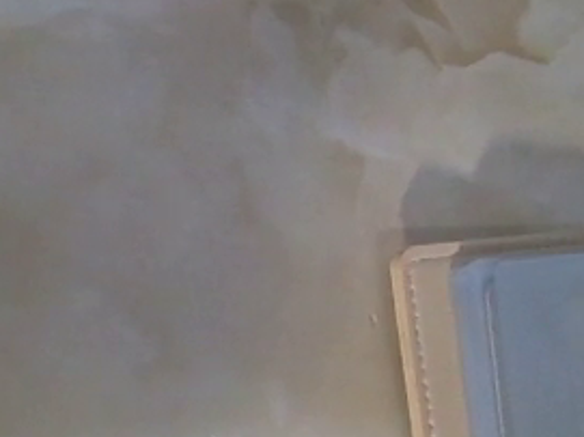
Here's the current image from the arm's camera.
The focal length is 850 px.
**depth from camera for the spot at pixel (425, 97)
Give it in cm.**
around 21.6 cm

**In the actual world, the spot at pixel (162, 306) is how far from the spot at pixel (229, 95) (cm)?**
around 5.0 cm

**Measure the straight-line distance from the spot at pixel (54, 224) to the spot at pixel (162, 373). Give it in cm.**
around 3.8 cm

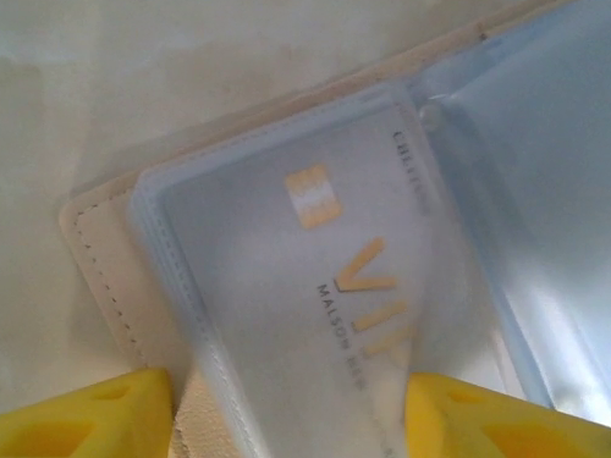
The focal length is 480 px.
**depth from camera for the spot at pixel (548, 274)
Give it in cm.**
around 10.5 cm

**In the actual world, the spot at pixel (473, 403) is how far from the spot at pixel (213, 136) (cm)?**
around 7.1 cm

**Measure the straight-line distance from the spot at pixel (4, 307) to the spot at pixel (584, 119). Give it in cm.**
around 12.9 cm

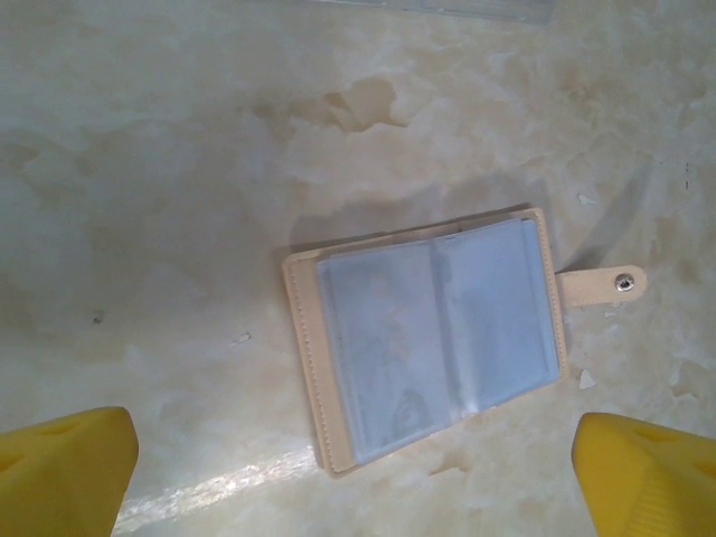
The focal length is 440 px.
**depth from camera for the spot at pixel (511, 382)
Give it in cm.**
around 24.2 cm

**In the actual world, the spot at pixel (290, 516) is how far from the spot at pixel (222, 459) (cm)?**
around 4.2 cm

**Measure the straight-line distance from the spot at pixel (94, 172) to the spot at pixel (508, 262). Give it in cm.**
around 20.4 cm

